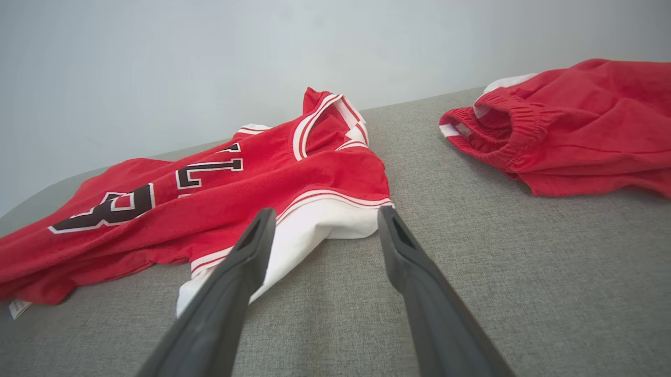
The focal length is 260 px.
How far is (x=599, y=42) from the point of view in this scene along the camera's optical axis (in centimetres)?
46.2

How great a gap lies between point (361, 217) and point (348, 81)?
0.423m

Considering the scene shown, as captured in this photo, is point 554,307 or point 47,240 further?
point 47,240

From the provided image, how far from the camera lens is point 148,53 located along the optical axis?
0.506 meters

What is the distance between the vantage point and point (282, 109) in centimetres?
56.7

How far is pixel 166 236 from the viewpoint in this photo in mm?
201

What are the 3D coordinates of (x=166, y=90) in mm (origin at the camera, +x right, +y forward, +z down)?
(-363, 548, -212)

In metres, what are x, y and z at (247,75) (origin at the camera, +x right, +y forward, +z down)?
(-0.178, 0.526, -0.231)

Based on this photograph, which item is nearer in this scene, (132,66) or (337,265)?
(337,265)

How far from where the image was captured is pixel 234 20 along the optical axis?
1.538 feet

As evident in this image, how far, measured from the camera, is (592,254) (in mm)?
146

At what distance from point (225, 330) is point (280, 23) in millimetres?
535

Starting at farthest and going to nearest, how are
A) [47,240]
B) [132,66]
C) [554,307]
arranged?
[132,66] > [47,240] > [554,307]

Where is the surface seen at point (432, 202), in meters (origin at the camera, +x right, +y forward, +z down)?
(0.076, 0.199, 0.012)

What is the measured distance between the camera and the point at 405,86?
1.737 ft

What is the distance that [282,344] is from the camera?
0.148 m

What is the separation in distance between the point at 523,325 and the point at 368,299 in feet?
0.269

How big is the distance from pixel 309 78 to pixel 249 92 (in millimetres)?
133

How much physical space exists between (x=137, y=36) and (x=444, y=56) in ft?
1.985

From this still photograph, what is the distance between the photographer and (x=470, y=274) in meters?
0.154

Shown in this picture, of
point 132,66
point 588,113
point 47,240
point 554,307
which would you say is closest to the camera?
point 554,307

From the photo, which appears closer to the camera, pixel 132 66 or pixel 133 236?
pixel 133 236

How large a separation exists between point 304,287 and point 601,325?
0.162 metres
